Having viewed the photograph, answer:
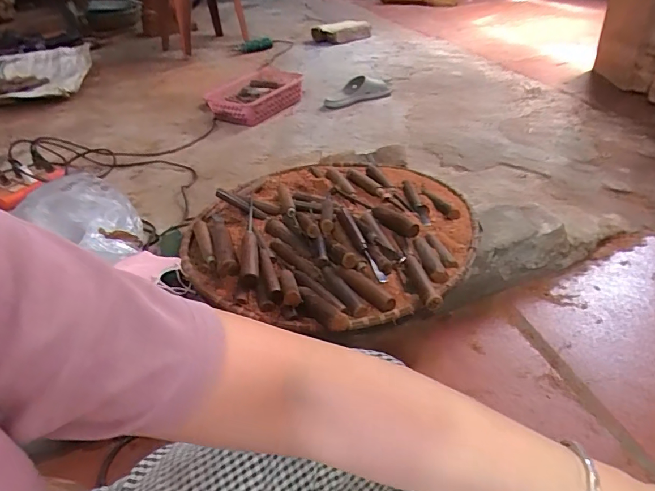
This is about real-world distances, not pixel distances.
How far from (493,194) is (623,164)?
0.403m

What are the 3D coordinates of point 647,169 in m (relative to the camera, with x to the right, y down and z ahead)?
(0.803, -0.191, 1.085)

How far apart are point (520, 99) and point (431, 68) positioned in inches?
21.70

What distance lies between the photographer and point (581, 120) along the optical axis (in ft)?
4.549

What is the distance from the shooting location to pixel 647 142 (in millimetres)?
1218

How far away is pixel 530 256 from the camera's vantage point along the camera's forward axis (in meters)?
0.773

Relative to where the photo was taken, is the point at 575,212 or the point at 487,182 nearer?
the point at 575,212

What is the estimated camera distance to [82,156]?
1.202 meters

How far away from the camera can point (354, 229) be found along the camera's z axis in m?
0.731

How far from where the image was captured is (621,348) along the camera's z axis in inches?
26.35

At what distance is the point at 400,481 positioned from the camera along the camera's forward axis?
0.897ft

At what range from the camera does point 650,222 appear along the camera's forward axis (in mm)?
906

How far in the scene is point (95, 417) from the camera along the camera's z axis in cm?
21.0

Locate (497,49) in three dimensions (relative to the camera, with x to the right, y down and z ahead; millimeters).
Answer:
(901, -1041, 2291)

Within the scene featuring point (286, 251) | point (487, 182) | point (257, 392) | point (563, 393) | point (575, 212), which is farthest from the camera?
point (487, 182)

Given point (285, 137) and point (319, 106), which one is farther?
point (319, 106)

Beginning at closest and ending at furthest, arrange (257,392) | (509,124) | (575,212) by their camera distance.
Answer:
(257,392), (575,212), (509,124)

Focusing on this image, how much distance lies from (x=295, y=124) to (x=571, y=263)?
0.940 m

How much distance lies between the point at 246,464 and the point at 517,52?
2.432 meters

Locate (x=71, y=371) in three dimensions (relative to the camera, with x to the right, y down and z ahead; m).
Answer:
(-0.118, 0.058, 0.198)

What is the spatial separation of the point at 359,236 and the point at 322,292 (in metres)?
0.134

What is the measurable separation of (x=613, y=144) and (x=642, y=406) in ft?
2.873

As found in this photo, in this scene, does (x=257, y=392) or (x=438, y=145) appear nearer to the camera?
(x=257, y=392)
